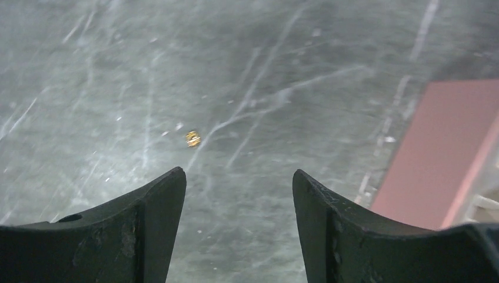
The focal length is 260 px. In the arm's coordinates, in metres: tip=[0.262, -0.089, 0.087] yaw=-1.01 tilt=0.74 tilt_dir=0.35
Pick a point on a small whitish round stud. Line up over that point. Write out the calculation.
Small whitish round stud: at (193, 138)
Spot straight below the gripper: (225, 147)
Error right in the image ~ -0.027 m
Error up in the image ~ 0.009 m
Image right, in the arm's axes = (cos(yaw), sin(yaw)) = (cos(-1.01), sin(-1.01)) = (0.532, -0.847)
Image up, in the arm's axes = (-sin(yaw), cos(yaw)) = (0.847, 0.532)
Move = error right * image right + error up * image up = -0.027 * (0.532, -0.847) + 0.009 * (0.847, 0.532) = (-0.007, 0.028) m
New position = tip + move = (0.262, -0.089) + (-0.007, 0.028) = (0.255, -0.061) m
Distance to move = sqrt((-0.007)**2 + 0.028**2) = 0.029 m
Lined up before the move (within 0.02 m)? 0.029 >= 0.02, so no
